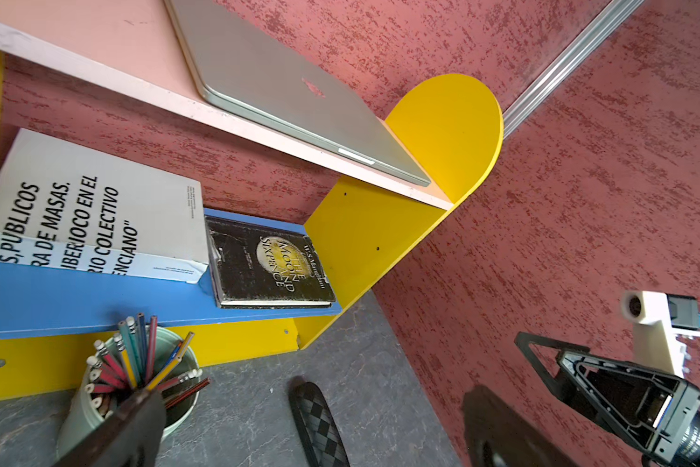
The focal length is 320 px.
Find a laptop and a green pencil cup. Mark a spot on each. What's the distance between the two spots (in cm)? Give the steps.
Laptop: pixel (254, 77), depth: about 25.9 cm
Green pencil cup: pixel (83, 419), depth: about 29.2 cm
Gap across the image: about 32.8 cm
Depth gap = 29.2 - 25.9 = 3.3 cm
Total distance = sqrt(gap across the image^2 + depth gap^2) = sqrt(32.8^2 + 3.3^2) = 33.0 cm
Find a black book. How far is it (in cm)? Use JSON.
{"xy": [263, 262], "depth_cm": 51.8}
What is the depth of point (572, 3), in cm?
62.0
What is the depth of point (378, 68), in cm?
54.8
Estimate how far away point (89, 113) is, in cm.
42.7
